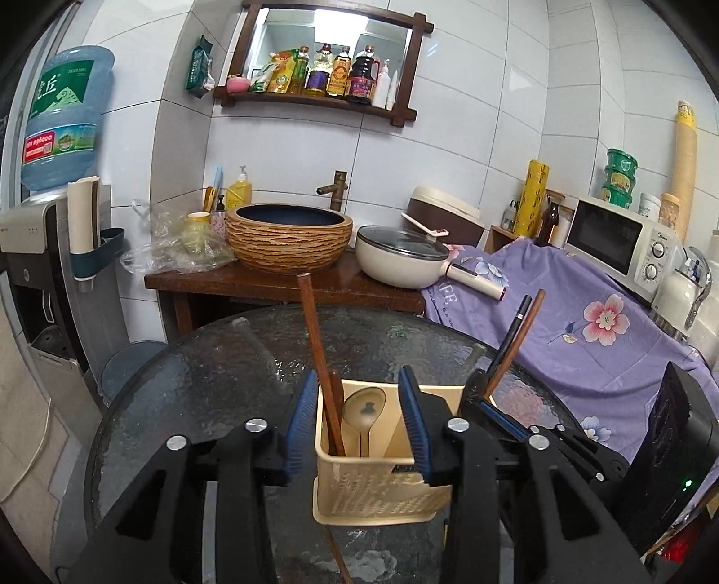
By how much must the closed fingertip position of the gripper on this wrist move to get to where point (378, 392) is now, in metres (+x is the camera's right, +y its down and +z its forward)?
(0.015, 0.036, 0.077)

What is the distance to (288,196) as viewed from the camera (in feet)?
3.28

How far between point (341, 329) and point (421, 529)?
0.41 m

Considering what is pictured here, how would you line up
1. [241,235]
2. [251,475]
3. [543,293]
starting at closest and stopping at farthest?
[251,475]
[543,293]
[241,235]

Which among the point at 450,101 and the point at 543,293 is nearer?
the point at 543,293

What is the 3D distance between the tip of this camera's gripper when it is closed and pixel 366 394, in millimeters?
85

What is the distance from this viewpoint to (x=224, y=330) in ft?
1.56

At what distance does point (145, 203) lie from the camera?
21.58 inches

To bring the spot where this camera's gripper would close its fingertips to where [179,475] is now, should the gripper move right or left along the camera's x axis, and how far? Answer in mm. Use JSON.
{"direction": "left", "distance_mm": 46}

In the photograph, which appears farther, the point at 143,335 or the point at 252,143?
the point at 252,143

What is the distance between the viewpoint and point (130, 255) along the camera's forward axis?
556 mm

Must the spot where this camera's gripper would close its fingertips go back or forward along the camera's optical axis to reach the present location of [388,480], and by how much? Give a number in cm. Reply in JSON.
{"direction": "forward", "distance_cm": 2.9}

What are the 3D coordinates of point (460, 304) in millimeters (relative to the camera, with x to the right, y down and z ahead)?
(294, 6, 761)

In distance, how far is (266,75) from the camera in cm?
67.8

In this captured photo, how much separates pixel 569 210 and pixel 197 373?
1.27 meters

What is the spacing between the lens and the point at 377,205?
107.4 cm

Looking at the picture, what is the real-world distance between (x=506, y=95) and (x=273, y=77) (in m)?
1.02

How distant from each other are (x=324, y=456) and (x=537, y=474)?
0.12 meters

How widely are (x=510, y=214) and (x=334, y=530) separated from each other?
4.344 feet

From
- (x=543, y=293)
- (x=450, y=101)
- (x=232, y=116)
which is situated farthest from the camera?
(x=450, y=101)

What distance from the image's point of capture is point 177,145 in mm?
612

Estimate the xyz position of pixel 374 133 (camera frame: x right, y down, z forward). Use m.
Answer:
(0.060, -0.657, 0.929)

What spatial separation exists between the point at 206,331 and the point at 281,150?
774 mm

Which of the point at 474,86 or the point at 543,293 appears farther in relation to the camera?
the point at 474,86

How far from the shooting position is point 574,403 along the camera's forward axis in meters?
0.53

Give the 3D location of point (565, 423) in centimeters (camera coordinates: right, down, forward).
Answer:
(38.8, 22.8, 37.2)

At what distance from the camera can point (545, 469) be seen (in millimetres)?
50
